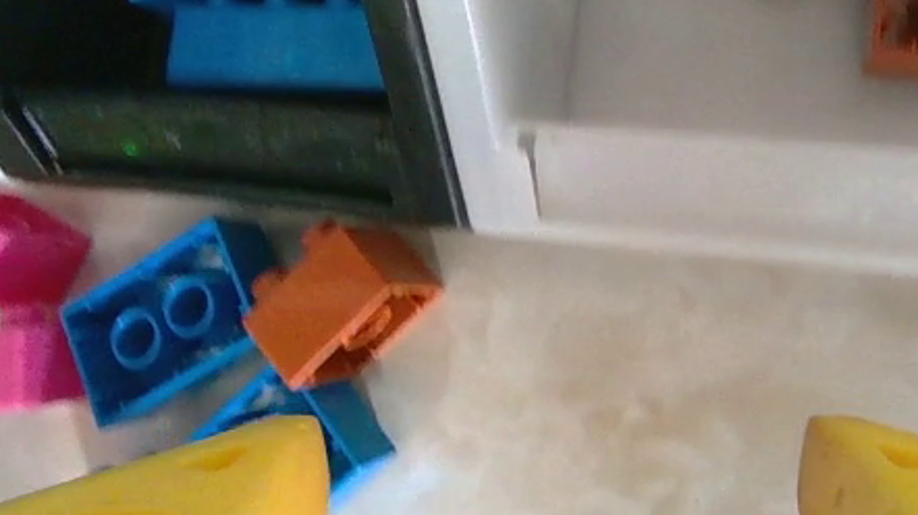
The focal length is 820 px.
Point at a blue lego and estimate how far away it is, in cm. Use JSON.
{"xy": [158, 327], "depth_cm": 19.3}
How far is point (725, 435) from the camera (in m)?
0.181
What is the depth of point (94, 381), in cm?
19.4
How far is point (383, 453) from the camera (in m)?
0.186
